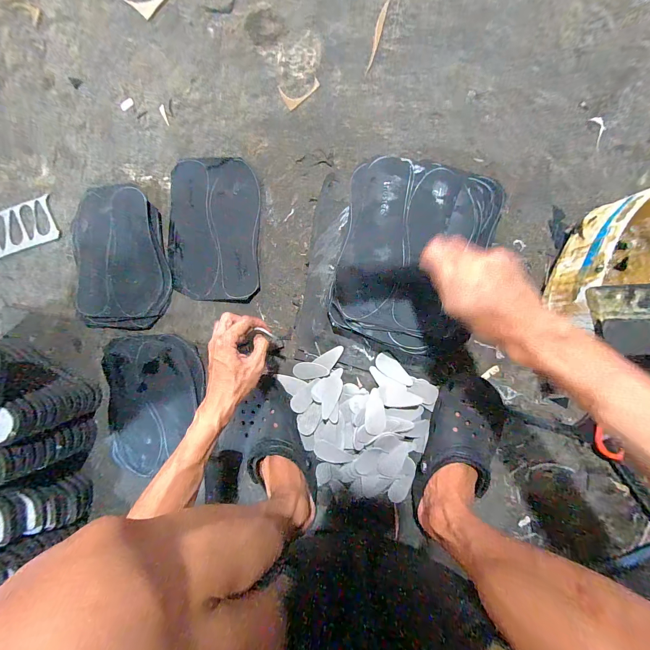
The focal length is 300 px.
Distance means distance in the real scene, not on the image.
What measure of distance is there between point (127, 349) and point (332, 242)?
442mm

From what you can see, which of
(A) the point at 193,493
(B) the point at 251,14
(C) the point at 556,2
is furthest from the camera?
(B) the point at 251,14

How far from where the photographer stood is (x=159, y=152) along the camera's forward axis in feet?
1.895

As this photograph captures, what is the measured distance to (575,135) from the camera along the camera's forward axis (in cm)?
47.5

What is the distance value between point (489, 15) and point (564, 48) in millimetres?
130

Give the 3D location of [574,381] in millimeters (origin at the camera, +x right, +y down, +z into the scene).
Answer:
(233, 52, 278)

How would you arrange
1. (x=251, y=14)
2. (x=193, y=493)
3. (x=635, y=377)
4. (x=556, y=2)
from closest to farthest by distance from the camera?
1. (x=635, y=377)
2. (x=193, y=493)
3. (x=556, y=2)
4. (x=251, y=14)

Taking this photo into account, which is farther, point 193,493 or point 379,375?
point 379,375

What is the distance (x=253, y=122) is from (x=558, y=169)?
20.82 inches

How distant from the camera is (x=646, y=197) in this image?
35.9 cm

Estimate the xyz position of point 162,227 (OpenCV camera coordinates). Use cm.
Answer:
(-31.4, -18.8, 57.6)

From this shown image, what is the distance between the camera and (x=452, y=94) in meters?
0.503

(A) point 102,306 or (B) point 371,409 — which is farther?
(A) point 102,306

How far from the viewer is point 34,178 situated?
620 millimetres

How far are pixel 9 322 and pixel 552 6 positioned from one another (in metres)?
1.149

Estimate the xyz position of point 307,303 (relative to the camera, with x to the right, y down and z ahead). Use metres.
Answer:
(-0.032, -0.038, 0.538)

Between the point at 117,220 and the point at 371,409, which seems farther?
the point at 117,220

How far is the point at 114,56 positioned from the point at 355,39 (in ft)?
1.538

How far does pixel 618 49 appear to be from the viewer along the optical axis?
46.0 centimetres

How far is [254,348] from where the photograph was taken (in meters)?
0.441

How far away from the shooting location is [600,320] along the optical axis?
352 millimetres

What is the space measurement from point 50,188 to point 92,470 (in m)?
0.580

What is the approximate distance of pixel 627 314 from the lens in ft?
1.137
